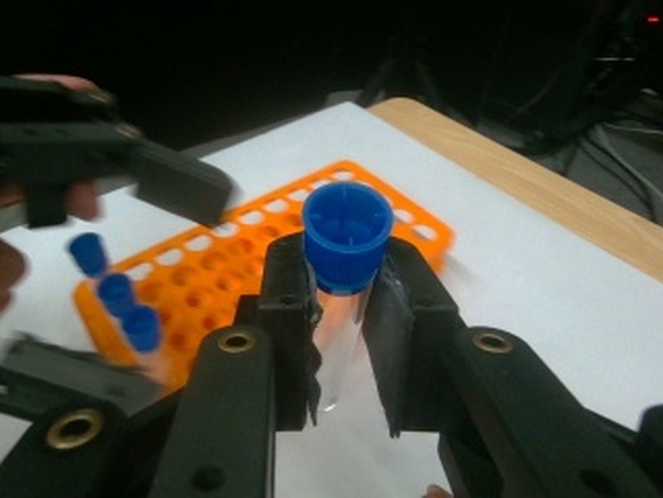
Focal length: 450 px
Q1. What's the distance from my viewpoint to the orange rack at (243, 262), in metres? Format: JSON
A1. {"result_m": 0.302}

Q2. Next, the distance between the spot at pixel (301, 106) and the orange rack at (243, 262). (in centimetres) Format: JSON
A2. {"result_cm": 123.8}

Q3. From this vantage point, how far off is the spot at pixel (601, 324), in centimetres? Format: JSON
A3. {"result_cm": 33.8}

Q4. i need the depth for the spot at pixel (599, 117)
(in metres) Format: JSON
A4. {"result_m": 1.730}

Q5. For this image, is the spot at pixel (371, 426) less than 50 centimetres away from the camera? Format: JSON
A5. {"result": true}

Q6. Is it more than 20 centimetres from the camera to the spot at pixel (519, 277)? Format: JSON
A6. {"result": true}

